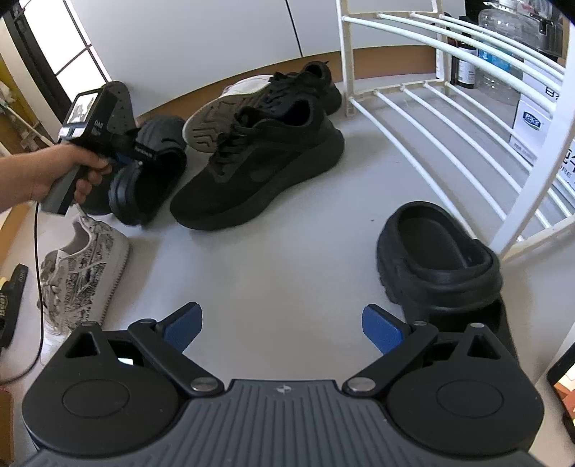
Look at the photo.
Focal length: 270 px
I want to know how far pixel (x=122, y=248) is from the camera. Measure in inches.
Around 15.9 in.

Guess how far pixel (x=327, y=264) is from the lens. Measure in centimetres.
About 31.5 cm.

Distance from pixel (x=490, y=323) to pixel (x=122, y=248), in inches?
About 20.1 in.

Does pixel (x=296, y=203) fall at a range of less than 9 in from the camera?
no

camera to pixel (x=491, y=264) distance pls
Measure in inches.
Roughly 6.3 in.

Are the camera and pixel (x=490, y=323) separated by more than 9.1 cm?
yes

